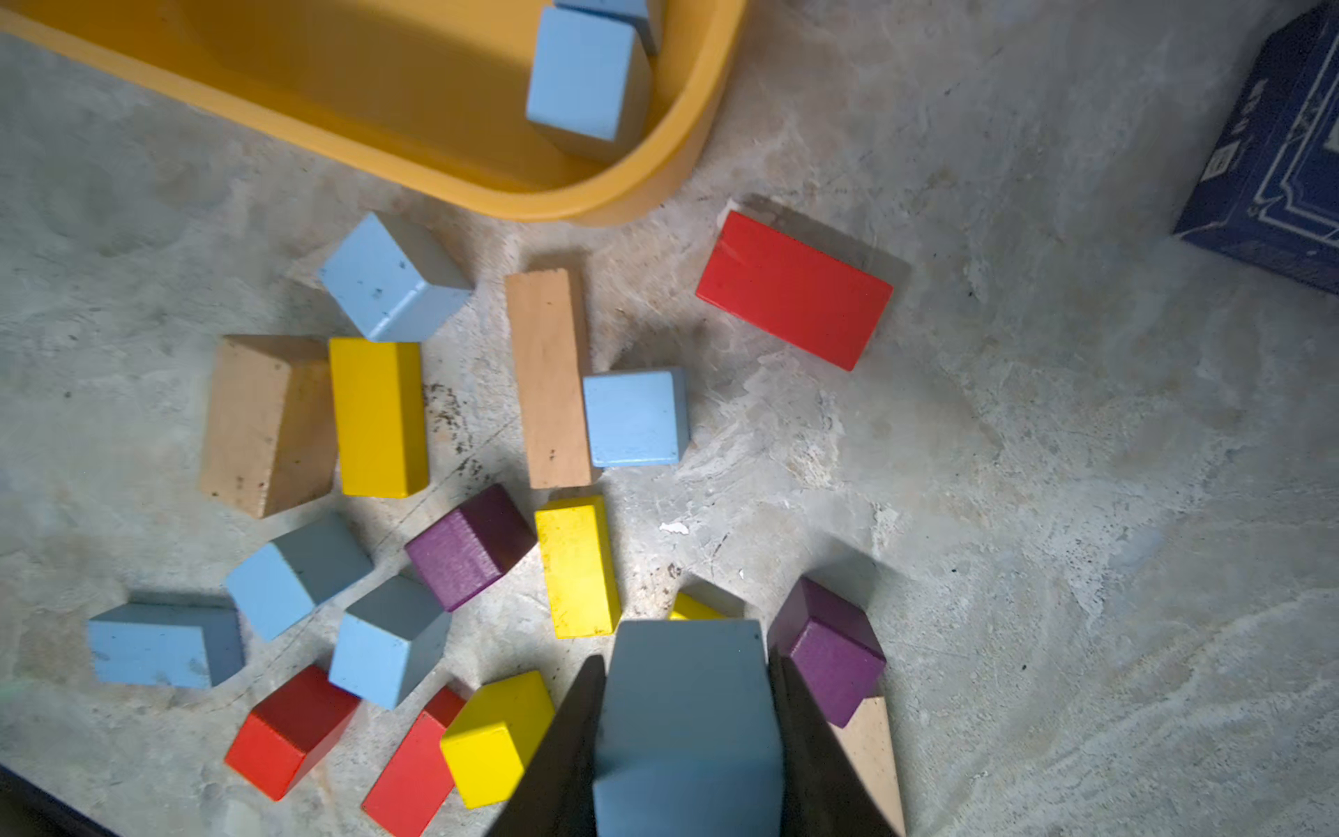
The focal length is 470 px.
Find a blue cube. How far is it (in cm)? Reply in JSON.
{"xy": [392, 277], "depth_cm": 15.8}
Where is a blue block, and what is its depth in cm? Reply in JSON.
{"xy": [690, 774], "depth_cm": 7.3}
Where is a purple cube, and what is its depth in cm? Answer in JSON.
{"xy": [820, 632], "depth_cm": 15.8}
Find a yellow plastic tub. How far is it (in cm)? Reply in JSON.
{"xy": [383, 82], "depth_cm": 17.5}
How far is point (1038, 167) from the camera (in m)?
0.158
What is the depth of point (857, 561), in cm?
18.3
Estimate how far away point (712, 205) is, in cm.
17.1
